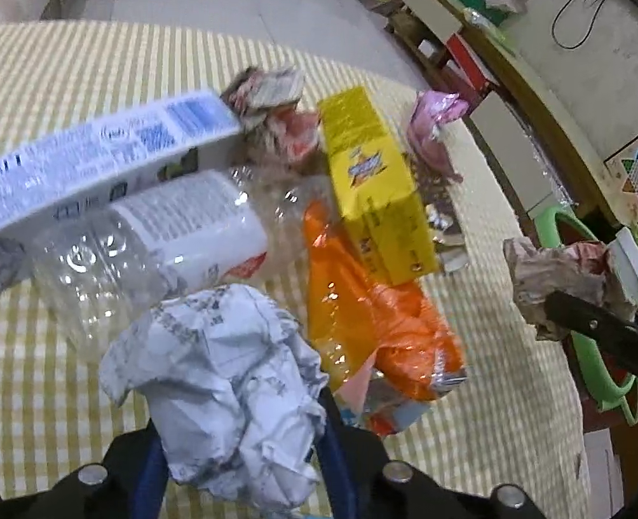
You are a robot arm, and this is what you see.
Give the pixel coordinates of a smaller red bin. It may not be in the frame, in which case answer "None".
None
Point to a white paper ball, then give the depth in centimetres. It may not be in the frame, in which case answer "None".
(x=225, y=398), 8.8 centimetres
depth from camera for the spot at (x=192, y=136)
17.7 centimetres.
